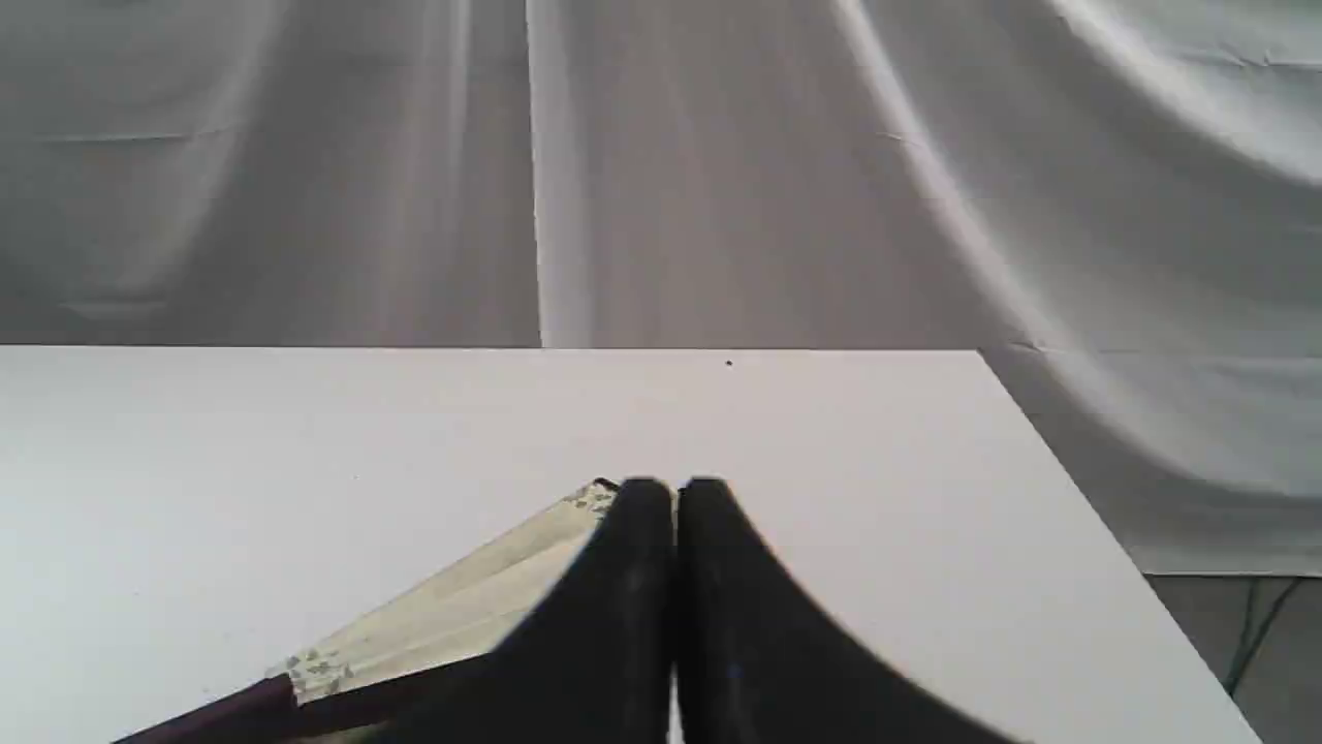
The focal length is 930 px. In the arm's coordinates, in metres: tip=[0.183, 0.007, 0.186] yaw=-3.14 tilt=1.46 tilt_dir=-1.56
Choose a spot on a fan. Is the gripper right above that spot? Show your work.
Fan: pixel (453, 610)
Spot straight below the gripper: below the picture
Error right in the picture ≈ -0.095 m
Error up in the picture ≈ 0.230 m
Picture right, in the arm's axes = (cos(yaw), sin(yaw)) = (cos(-3.14), sin(-3.14)) = (-1.000, -0.002)
Picture up, in the arm's axes = (-sin(yaw), cos(yaw)) = (0.002, -1.000)
Move = error right * picture right + error up * picture up = -0.095 * (-1.000, -0.002) + 0.230 * (0.002, -1.000) = (0.095, -0.230) m
Target = tip + move = (0.183, 0.007) + (0.095, -0.230) = (0.278, -0.223) m
Length of the move = sqrt(0.095^2 + (-0.230)^2) = 0.249 m
Lined up (within 0.02 m)? 0.249 >= 0.02, so no
